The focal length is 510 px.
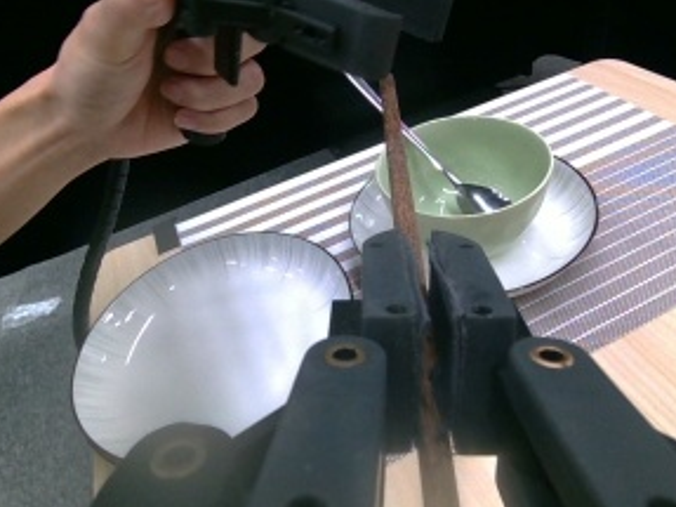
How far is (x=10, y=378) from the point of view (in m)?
1.32

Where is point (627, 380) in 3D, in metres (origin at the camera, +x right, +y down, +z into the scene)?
(0.166, 0.073, 0.283)

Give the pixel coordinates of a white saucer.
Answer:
(557, 236)

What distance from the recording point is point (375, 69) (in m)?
0.17

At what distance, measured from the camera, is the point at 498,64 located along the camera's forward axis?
1604 mm

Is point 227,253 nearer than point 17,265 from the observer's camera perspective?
Yes

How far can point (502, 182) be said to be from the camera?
39.2cm

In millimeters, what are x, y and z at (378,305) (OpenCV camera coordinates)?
(6, 8, 79)

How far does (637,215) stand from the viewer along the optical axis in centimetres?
37.5

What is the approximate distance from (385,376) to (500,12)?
167.5 cm

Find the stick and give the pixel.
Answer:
(403, 196)

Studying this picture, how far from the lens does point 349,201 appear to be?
0.47 metres

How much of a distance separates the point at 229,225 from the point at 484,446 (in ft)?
1.38

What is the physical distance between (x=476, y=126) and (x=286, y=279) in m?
0.19

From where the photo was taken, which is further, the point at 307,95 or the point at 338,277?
the point at 307,95

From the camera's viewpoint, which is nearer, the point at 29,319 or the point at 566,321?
the point at 566,321

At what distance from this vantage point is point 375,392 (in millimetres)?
62

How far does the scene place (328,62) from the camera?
7.09 inches

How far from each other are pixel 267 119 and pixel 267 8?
122.5 cm
